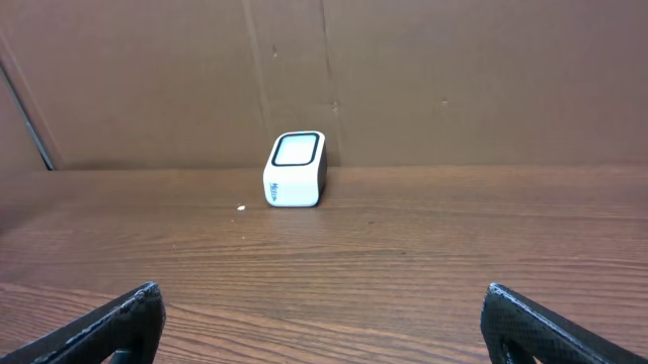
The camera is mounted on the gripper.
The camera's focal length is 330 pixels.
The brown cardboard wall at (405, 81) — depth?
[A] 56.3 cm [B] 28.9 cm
[A]
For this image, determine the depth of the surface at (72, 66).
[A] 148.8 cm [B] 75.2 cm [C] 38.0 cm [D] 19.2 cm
[B]
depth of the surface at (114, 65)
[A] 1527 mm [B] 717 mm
[B]
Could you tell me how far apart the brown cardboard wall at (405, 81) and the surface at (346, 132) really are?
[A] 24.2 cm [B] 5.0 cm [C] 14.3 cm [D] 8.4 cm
[C]
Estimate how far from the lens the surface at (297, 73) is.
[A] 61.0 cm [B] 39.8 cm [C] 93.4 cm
[A]
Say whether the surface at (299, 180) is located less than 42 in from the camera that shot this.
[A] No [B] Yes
[B]
